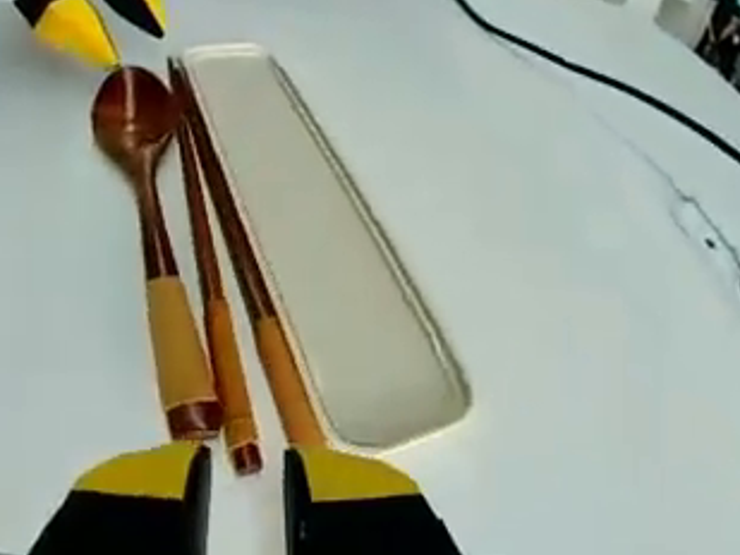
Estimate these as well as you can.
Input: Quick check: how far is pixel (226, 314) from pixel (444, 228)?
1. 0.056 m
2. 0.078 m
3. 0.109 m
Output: 3
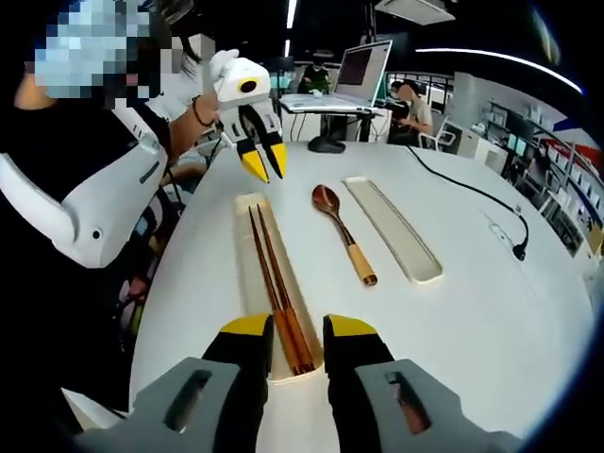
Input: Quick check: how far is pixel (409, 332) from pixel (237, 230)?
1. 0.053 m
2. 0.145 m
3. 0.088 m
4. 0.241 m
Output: 4
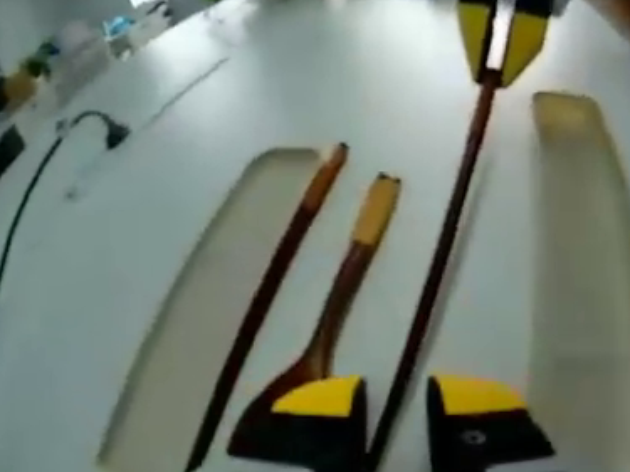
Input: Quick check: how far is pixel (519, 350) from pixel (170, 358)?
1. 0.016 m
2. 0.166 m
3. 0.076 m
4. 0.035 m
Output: 2
